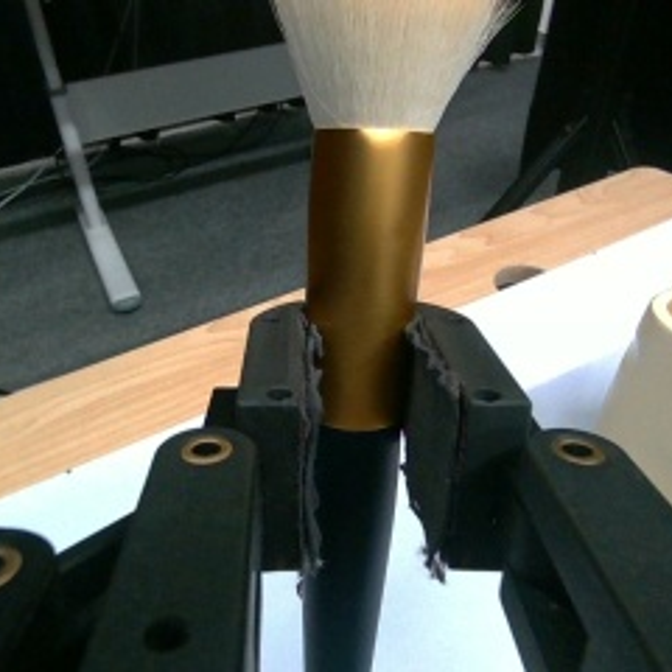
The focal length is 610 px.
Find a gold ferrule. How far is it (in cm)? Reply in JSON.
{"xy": [371, 163], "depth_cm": 7.7}
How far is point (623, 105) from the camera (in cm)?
140.1
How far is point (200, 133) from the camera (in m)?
2.139
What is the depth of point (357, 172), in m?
0.078
